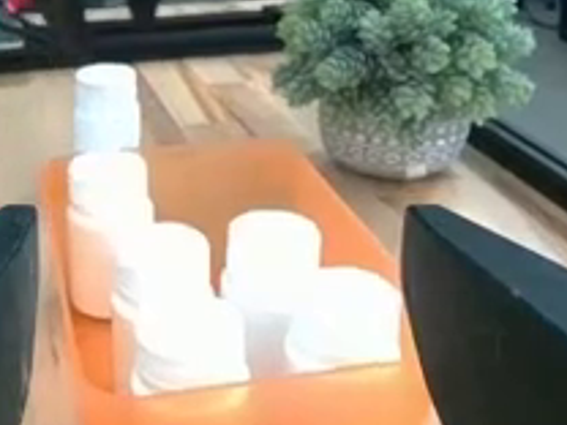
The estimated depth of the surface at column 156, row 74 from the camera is 29.1 in.
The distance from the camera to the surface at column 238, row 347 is 12.4 in.
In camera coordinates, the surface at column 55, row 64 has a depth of 29.2 in.
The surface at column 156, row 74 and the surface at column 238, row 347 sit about 18.3 in from each other.
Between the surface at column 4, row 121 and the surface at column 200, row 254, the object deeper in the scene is the surface at column 4, row 121.
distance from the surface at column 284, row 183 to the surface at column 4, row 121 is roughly 11.1 in
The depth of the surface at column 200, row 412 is 11.3 in.
